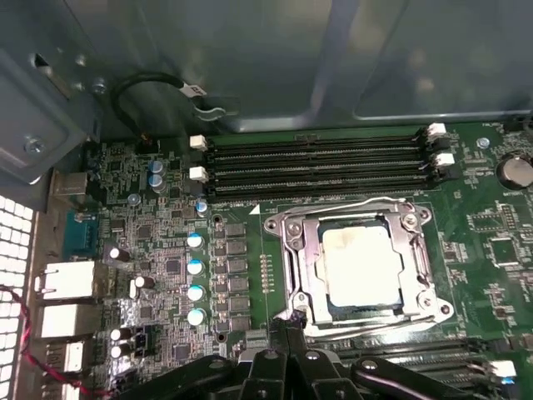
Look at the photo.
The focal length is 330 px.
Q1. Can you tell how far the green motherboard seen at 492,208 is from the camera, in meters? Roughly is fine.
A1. That's 0.21 m.

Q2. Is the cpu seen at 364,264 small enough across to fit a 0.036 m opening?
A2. no

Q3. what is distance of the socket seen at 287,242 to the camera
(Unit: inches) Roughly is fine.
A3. Roughly 8 in.

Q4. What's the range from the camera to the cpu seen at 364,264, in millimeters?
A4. Approximately 187 mm.

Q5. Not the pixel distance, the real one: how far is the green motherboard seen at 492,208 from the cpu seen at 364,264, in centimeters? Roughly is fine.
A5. About 10 cm, straight-line.

